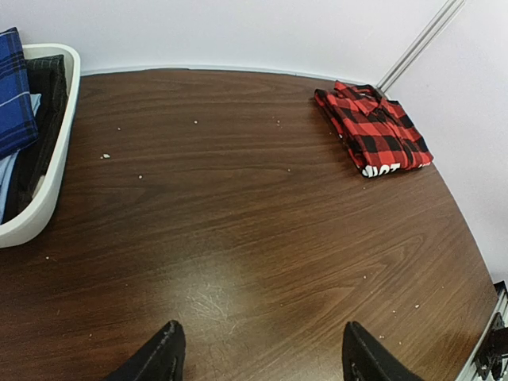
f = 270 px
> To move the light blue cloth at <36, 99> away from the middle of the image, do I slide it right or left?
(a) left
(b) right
(a)
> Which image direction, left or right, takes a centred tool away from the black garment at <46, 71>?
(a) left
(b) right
(b)
